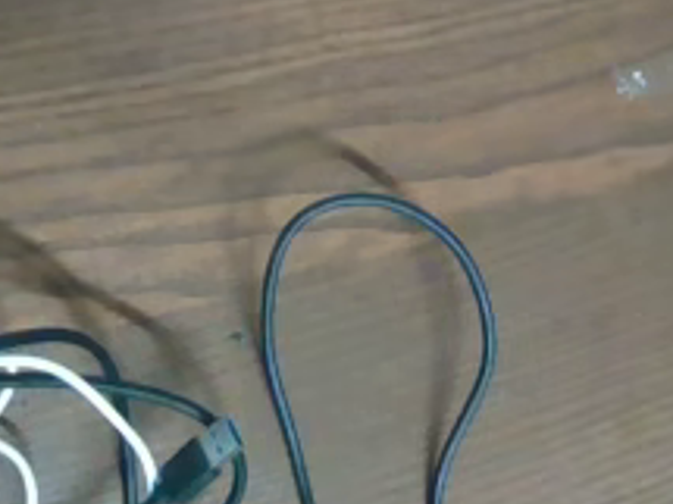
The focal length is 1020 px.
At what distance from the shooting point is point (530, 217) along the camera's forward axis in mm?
436

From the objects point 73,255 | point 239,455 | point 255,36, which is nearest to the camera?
point 239,455

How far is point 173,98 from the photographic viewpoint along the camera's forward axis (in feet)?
1.26

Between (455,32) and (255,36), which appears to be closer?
(255,36)

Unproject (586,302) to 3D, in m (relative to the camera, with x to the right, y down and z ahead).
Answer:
(0.099, 0.021, 0.440)

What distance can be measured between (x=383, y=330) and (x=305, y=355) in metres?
0.03

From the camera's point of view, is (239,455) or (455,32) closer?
(239,455)

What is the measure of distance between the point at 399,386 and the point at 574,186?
4.64 inches

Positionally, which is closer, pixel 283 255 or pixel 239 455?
pixel 239 455

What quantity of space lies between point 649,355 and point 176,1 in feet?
0.79

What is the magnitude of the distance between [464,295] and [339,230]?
0.189 feet

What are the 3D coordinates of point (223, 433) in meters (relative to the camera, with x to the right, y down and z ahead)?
(-0.035, 0.055, 0.305)

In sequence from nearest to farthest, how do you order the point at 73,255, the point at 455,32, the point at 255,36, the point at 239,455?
the point at 239,455, the point at 73,255, the point at 255,36, the point at 455,32

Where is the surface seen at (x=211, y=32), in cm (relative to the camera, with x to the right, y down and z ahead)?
(-5.0, -8.5, 39.6)

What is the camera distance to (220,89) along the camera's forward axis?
1.288ft

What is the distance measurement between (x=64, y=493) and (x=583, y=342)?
0.22 meters

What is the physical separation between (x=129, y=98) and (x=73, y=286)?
7.5cm

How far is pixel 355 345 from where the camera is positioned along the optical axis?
39.6 centimetres

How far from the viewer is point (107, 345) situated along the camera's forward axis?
1.172 feet

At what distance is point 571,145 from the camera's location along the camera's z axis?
17.73 inches

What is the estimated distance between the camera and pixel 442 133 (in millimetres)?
428

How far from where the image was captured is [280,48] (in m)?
0.41

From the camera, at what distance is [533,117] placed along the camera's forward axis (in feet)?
1.46
